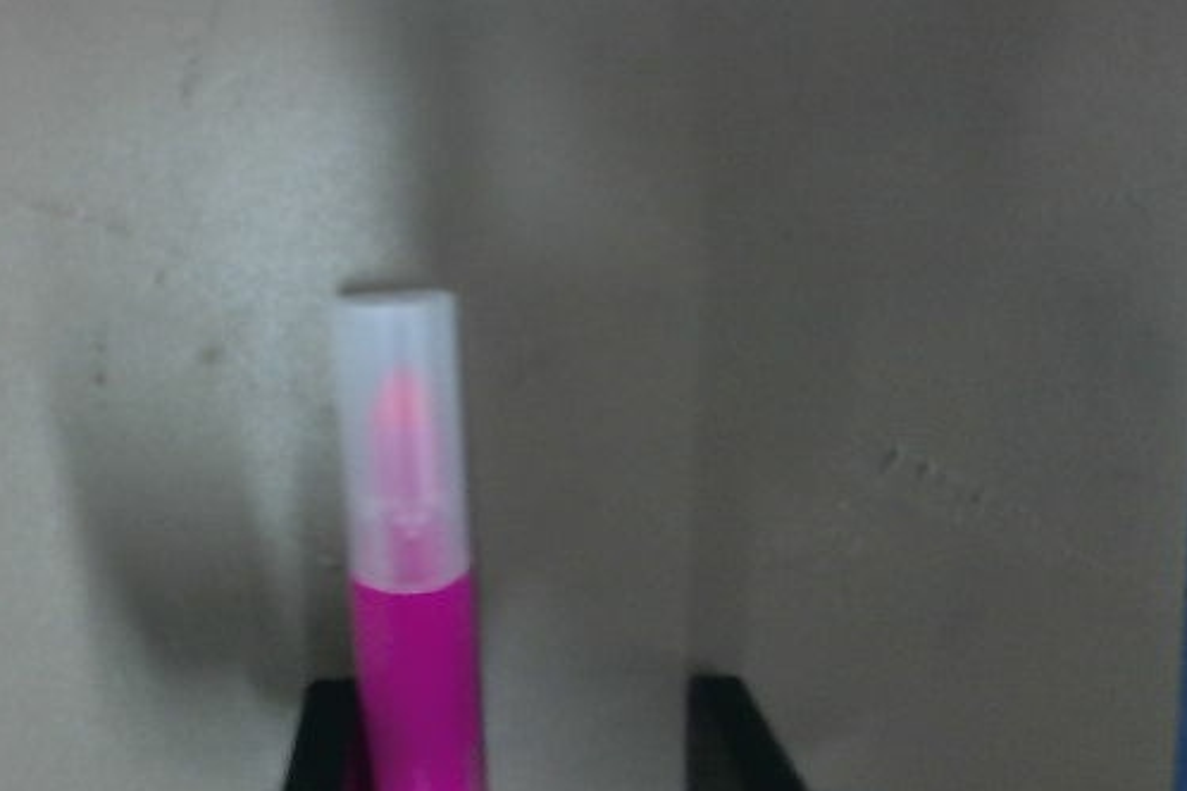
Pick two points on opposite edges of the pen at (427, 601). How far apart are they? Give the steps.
Real size ~ 1.6 cm
Endpoints: (353, 607), (472, 599)
Size in pixels = sqrt((472 - 353)**2 + (607 - 599)**2) = 119 px
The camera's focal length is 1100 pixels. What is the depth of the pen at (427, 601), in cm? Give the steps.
Depth = focal length * real size / size in pixels = 1100 * 1.6 / 119 = 14.8 cm
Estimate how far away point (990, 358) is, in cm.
14.0
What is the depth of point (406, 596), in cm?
14.1
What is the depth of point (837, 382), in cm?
14.2
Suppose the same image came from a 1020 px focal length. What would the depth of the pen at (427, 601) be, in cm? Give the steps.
Depth = focal length * real size / size in pixels = 1020 * 1.6 / 119 = 13.7 cm
